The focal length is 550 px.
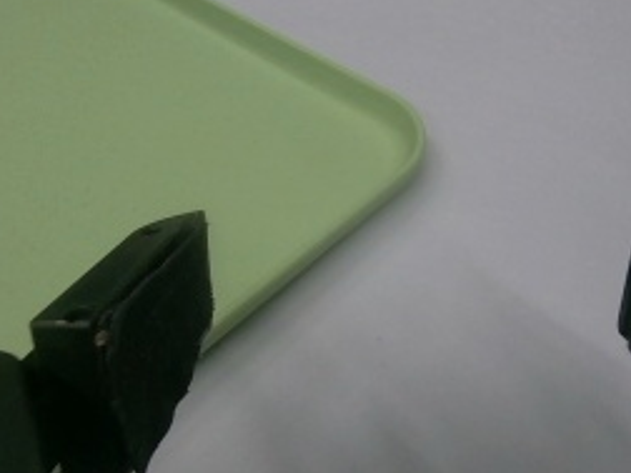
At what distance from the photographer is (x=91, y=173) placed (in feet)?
0.685

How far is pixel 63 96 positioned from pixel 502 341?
0.670ft

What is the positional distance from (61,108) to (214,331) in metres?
0.135

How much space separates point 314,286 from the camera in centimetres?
17.4

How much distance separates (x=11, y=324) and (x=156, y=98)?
4.40 inches

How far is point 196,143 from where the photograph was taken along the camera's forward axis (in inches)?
8.57

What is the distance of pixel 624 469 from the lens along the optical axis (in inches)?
5.29

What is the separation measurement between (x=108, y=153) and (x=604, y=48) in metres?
0.242

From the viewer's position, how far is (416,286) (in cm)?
17.3

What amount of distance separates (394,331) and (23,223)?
5.13 inches

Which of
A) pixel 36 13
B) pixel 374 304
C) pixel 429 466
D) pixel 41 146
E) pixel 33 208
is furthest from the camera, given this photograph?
pixel 36 13

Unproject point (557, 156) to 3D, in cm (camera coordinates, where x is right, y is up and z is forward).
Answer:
(9.8, 3.3, 21.2)

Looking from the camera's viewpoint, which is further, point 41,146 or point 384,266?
point 41,146

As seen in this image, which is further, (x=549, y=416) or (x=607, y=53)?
(x=607, y=53)

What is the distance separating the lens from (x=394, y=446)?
0.463ft

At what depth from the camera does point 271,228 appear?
0.619 ft

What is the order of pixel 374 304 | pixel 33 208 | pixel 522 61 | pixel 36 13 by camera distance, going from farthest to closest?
pixel 36 13
pixel 522 61
pixel 33 208
pixel 374 304

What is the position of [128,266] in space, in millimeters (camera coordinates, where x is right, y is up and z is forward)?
(-25, -4, 77)

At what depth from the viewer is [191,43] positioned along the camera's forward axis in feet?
0.872

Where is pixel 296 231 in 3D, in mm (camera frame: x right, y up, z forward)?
(-6, 2, 187)

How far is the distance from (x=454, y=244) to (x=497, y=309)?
1.11 inches

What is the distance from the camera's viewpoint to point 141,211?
0.643 ft

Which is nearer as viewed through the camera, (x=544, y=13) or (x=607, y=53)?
(x=607, y=53)
